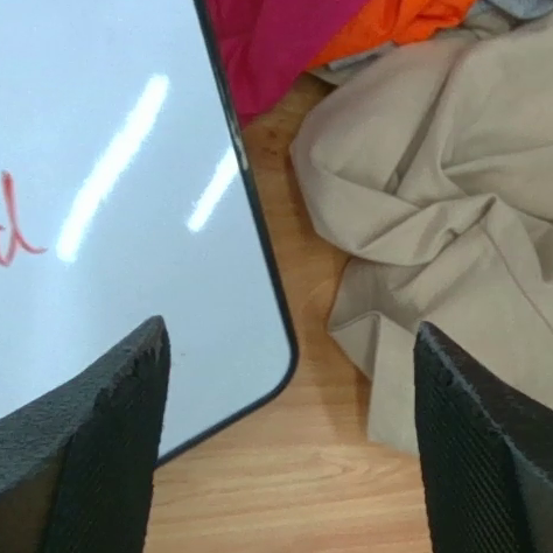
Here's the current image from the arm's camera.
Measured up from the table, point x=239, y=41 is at 27 millimetres.
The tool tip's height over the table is 275 millimetres.
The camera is 418 millimetres above the table.
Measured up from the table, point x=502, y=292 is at 83 millimetres.
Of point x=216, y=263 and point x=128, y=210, point x=216, y=263 is lower.
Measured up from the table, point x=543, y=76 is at 79 millimetres.
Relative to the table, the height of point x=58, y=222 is 105 millimetres.
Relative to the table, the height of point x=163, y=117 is 118 millimetres.
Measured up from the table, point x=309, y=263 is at 0 millimetres.
